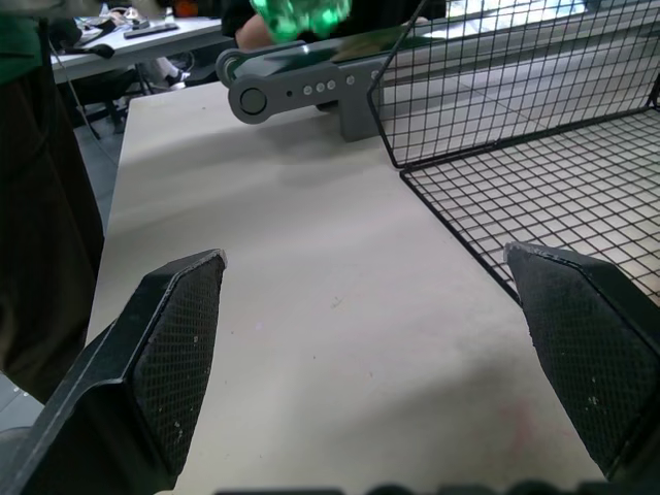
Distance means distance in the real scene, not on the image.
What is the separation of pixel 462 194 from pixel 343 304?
5.29 inches

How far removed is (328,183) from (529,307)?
0.828 feet

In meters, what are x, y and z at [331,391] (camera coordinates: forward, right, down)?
(0.179, 0.003, 0.064)

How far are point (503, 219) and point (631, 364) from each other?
21.9cm

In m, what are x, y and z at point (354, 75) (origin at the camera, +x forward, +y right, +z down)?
(0.344, 0.025, -0.146)

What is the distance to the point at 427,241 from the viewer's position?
0.258m

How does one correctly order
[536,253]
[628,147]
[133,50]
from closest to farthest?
[536,253], [628,147], [133,50]

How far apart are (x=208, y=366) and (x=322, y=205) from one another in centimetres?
22.6

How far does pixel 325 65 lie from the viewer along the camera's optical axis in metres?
0.340

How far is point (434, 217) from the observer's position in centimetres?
27.7

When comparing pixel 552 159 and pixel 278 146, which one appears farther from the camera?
pixel 278 146

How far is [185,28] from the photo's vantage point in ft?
3.415

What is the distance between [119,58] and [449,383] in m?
1.138

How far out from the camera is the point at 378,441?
0.521 feet

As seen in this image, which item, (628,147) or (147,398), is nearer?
(147,398)

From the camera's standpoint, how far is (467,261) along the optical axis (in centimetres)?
24.0

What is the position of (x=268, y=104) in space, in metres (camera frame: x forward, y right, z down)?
(0.338, -0.047, -0.119)

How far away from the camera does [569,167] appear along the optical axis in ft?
1.004

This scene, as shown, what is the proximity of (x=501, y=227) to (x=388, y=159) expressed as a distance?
0.126 metres

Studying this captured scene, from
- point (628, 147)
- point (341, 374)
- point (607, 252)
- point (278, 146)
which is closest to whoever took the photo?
point (341, 374)

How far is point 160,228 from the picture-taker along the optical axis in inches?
12.17

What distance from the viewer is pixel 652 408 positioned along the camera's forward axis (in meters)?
0.059

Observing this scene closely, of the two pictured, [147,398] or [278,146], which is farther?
[278,146]
